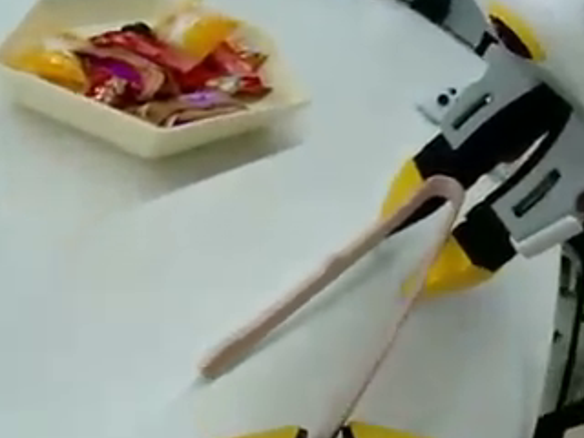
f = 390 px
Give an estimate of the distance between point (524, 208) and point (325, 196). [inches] ~4.7in
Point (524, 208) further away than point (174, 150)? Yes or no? no
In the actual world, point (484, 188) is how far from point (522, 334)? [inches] ~7.0in
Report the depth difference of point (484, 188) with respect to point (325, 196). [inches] ~4.9in
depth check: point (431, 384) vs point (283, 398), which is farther point (431, 384)
